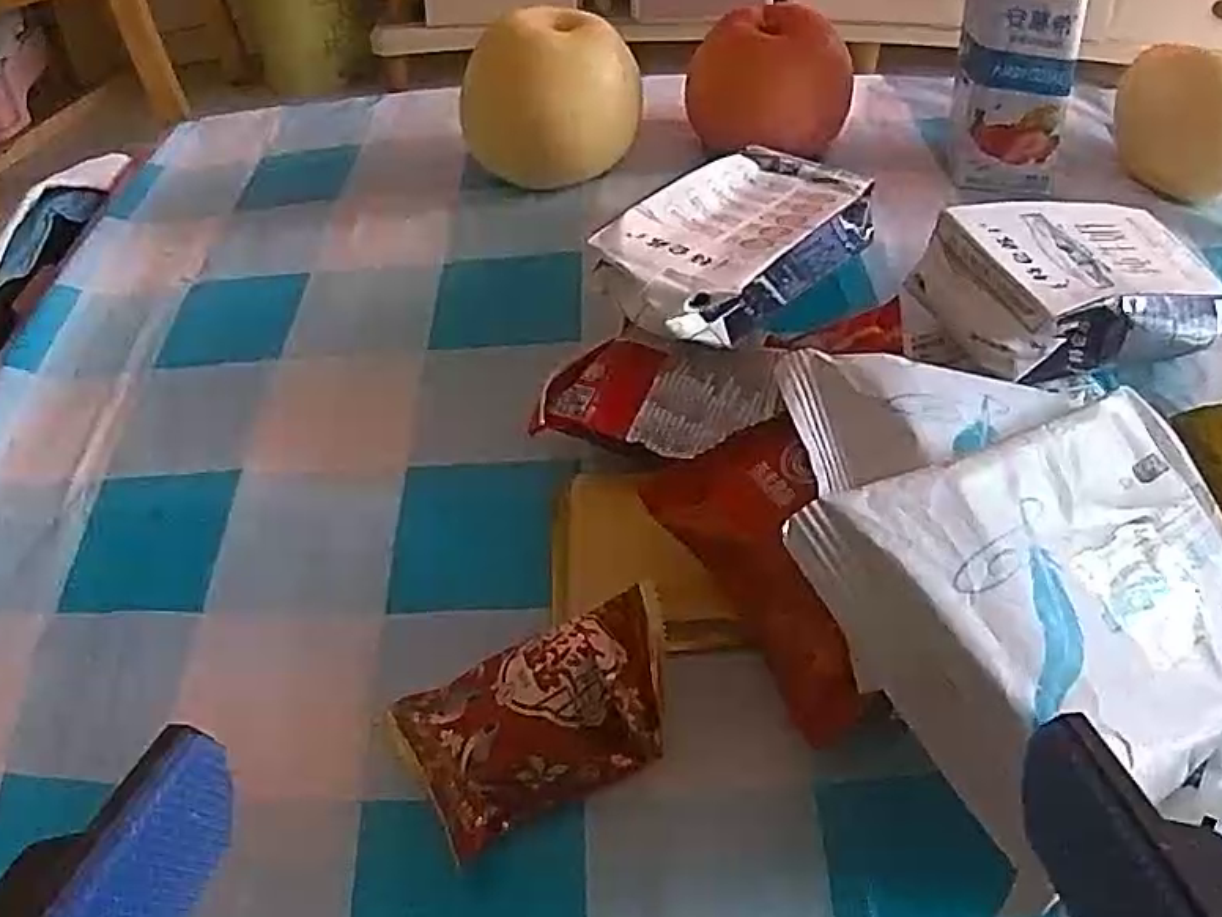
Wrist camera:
**Question:** What is the 3D position of the red wrapper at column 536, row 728 relative to the camera, given as x, y, z in centimeters with axes x right, y down, z forward?
**Answer:** (-2.2, 6.0, 21.2)

